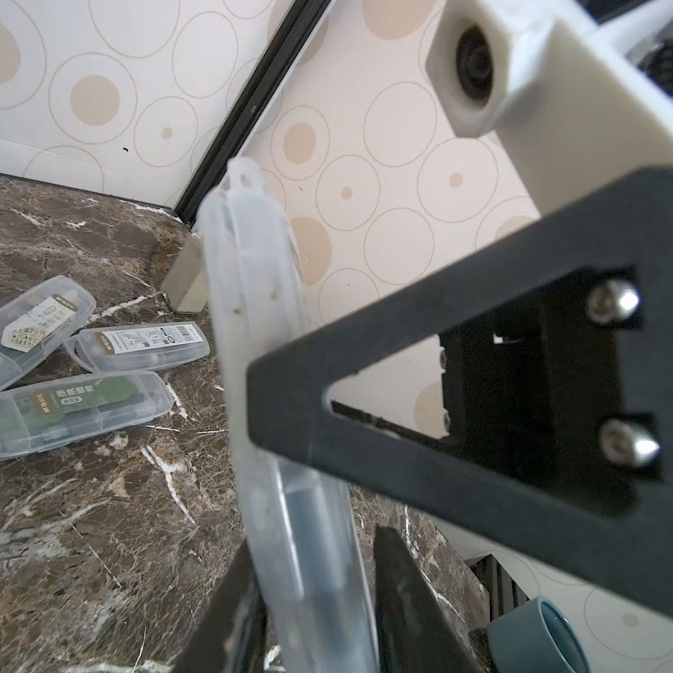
1. Am I, at my fingertips, closer than 750 mm to the white barcode label at pixel (164, 335)? (yes/no)
Yes
2. Quick one: gripper-relative move to the teal cup, all three components?
For the jaws to reach the teal cup, they need to travel 219 mm to the right, 345 mm down and 145 mm forward.
